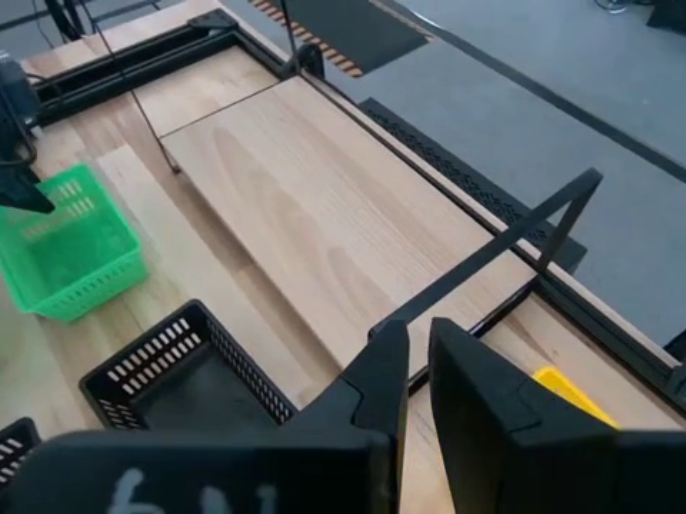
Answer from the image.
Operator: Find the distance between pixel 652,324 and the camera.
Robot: Its depth is about 1.32 m.
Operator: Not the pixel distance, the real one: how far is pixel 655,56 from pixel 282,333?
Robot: ~2.54 m
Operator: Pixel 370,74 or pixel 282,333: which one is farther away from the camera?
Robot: It's pixel 370,74.
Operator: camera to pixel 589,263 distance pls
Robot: 1.47 m or so.
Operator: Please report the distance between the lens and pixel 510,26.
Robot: 2.34 m or so.
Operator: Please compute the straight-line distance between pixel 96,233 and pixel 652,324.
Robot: About 1.47 m.
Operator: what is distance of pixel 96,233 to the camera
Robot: About 0.54 m from the camera.
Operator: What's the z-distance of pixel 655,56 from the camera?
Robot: Roughly 2.13 m from the viewpoint.
